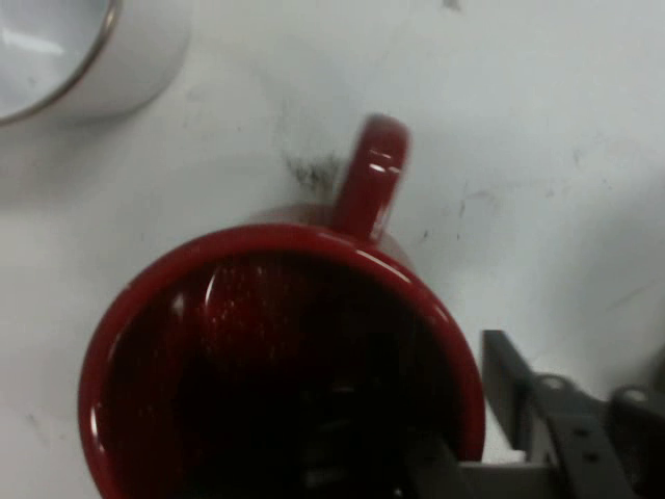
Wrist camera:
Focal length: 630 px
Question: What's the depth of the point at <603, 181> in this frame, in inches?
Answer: 8.7 in.

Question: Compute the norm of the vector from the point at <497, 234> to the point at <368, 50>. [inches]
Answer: 3.1 in.

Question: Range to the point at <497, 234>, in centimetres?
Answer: 22.8 cm.

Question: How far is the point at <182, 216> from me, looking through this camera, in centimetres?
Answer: 23.3 cm.

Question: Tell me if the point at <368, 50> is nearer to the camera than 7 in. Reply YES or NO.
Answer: NO.

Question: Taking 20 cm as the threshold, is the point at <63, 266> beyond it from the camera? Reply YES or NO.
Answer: YES.

